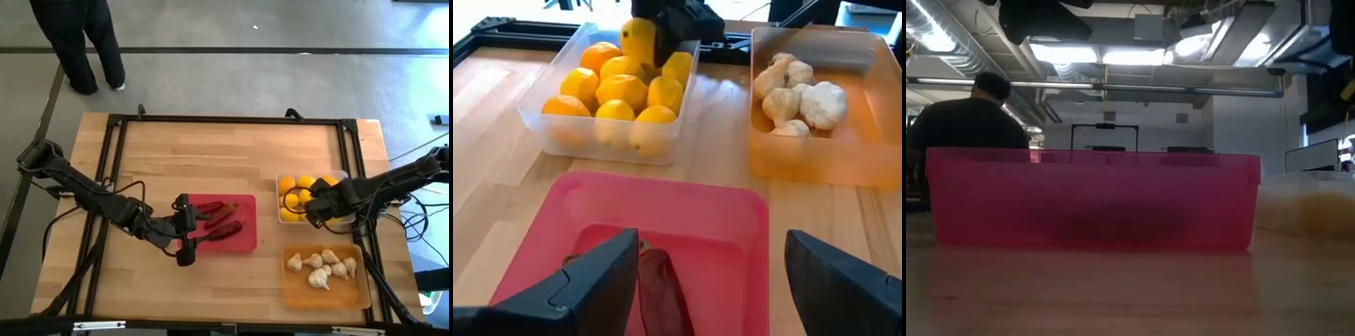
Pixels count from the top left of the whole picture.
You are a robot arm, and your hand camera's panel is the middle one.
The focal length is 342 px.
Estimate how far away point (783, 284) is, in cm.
30.4
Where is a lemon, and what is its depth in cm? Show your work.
Pixel: (637, 40)
Edges: (619, 41), (655, 43)
Apparent size = √((655 - 619)² + (43 - 41)²) = 36 px
Real size ≈ 4.8 cm
Distance = focal length × real size / apparent size = 342 × 4.8 / 36 = 45.6 cm
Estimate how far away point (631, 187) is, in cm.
30.8
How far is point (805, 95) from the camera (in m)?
0.44
